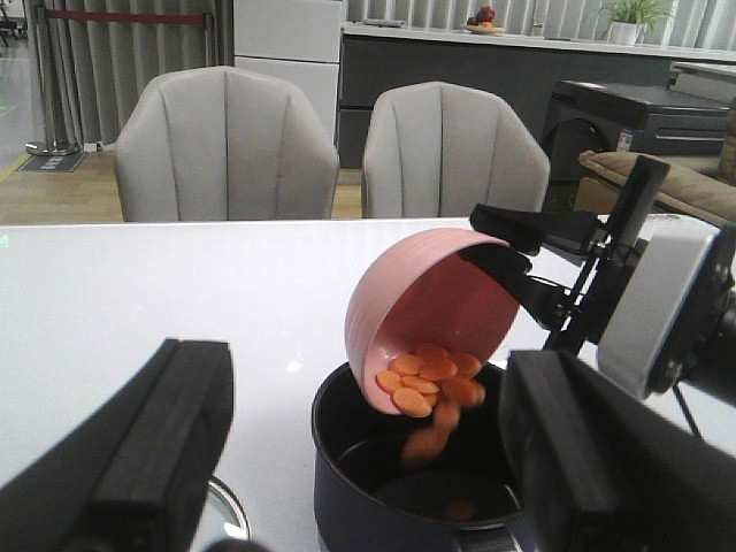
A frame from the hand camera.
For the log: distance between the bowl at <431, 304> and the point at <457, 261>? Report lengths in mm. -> Approximately 38 mm
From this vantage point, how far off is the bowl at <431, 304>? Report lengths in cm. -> Approximately 40.2 cm
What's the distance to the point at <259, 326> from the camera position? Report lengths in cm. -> Approximately 64.0 cm
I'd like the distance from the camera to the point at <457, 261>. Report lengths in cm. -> Approximately 38.5 cm
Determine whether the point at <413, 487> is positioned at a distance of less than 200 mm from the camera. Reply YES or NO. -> NO
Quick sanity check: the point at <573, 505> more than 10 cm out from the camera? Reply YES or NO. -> NO
